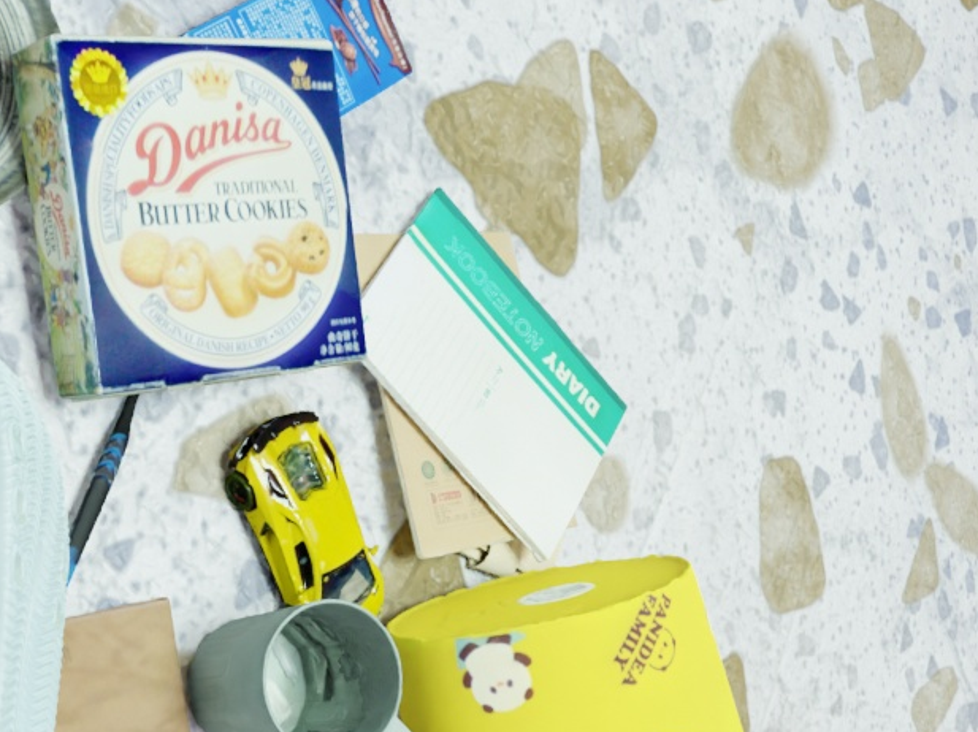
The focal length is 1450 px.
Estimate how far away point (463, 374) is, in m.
0.940
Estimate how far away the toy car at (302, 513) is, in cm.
85.9
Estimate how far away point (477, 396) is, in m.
0.940
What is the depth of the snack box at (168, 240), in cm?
78.4
